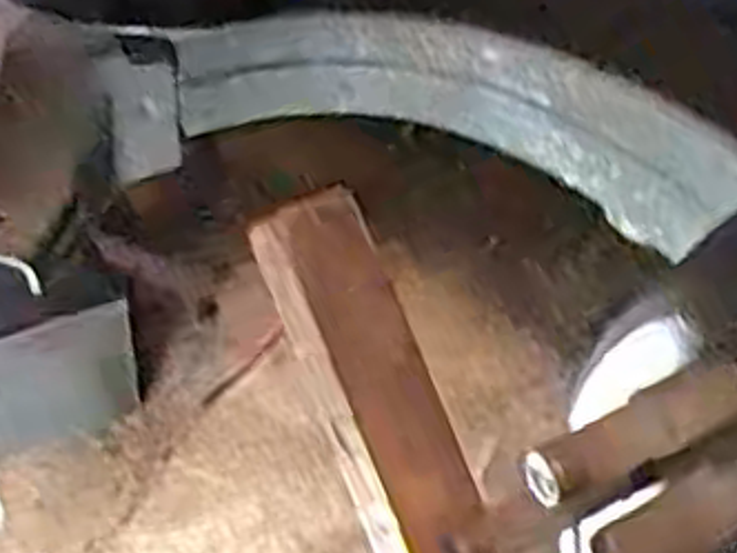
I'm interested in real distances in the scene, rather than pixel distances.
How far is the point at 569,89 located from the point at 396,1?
0.182m

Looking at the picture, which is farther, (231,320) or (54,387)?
(231,320)

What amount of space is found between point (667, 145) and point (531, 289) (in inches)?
15.27

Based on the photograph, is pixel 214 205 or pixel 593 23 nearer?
pixel 593 23

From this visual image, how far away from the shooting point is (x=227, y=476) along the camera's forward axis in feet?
4.145

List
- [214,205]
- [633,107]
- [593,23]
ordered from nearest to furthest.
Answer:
[633,107] → [593,23] → [214,205]

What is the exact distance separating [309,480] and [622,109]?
45.9 cm

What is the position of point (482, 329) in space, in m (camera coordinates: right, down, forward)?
(0.124, 0.058, 1.432)

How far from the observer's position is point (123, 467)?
1.244 metres

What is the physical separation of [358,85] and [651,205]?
27.0 cm

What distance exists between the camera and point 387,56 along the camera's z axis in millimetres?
1109

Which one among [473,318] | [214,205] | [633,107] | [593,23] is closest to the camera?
[633,107]

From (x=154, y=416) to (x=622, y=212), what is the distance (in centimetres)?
48.4

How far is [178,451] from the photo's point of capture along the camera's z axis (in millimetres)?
1260

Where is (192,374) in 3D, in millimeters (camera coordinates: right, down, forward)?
(-180, 100, 1371)

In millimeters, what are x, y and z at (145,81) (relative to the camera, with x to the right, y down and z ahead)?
(-173, -152, 1034)

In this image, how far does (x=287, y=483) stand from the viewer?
1248mm

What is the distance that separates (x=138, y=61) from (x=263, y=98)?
15.6 centimetres

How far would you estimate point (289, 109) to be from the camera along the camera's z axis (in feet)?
3.799

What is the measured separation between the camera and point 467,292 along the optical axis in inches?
56.57

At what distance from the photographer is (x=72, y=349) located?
119.3 centimetres

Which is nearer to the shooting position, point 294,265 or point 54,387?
point 294,265

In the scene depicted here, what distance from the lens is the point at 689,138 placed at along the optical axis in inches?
41.12
